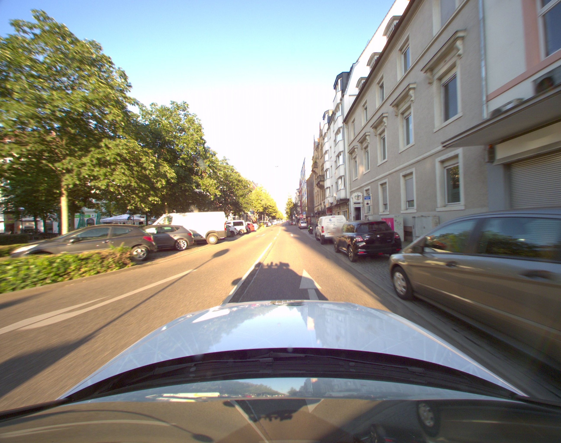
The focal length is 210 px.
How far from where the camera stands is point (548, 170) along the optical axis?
548cm

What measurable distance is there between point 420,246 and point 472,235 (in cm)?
70

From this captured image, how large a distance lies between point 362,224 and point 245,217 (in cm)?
6042

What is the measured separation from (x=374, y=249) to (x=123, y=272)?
8110mm

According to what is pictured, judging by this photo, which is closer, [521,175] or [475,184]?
[521,175]

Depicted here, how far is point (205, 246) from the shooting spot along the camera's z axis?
13.8 m

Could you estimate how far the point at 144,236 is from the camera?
8.42 meters

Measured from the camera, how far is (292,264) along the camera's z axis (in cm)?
759

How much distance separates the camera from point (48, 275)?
515 cm

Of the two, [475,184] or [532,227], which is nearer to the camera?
[532,227]

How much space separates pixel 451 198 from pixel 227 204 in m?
26.9

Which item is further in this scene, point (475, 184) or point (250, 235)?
point (250, 235)

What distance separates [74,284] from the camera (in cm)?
538

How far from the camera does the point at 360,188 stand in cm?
1898

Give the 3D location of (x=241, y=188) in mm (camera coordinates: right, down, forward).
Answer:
(-6888, -5040, 33417)

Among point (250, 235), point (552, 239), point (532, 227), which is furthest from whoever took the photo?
point (250, 235)

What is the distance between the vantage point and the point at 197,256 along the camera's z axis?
959 cm

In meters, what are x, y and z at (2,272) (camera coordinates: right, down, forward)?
(-6.33, 1.16, 4.71)

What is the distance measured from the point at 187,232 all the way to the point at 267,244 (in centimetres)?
501

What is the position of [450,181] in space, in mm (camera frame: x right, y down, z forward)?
(7305, -1671, 9233)

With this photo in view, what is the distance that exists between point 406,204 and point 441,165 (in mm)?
3263

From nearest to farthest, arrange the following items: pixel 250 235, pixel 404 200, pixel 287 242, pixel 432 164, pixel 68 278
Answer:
pixel 68 278
pixel 432 164
pixel 404 200
pixel 287 242
pixel 250 235

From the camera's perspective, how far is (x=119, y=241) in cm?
791
